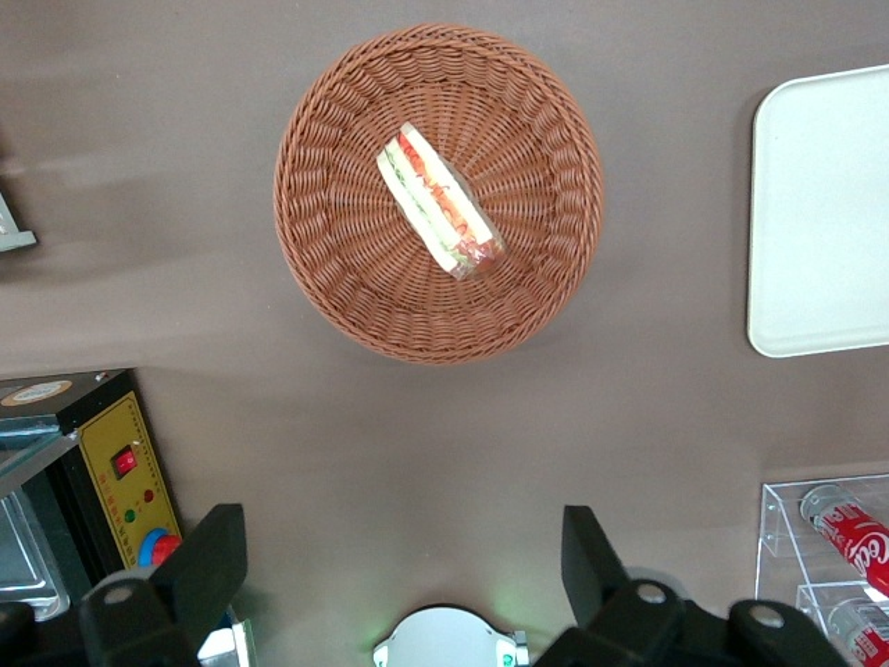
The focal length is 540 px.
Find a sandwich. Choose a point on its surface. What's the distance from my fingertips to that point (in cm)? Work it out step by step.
Where the fingertips would meet: at (408, 513), depth ≈ 16.3 cm
Sandwich: at (442, 200), depth ≈ 43.2 cm
Forward = object depth - fingertip depth = 43.2 - 16.3 = 26.9 cm
Right of the fingertips ≈ 0.7 cm
Down from the fingertips ≈ -16.5 cm
Distance = √(forward² + right² + down²) = √(26.9² + 0.7² + (-16.5)²) = 31.6 cm
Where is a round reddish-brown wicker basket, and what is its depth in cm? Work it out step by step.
Location: (335, 277)
Opposite edges: (274, 194), (603, 194)
Size in the image = 603 - 274 = 329 px
Physical size ≈ 29.0 cm
Distance from the camera = focal length × physical size / size in the image = 540 × 29.0 / 329 = 47.6 cm
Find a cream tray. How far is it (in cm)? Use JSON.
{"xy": [827, 209], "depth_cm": 51.6}
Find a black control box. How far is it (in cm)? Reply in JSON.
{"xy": [118, 471], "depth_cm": 55.6}
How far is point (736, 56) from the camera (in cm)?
47.8
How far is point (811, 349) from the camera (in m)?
0.558
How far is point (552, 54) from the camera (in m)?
0.483
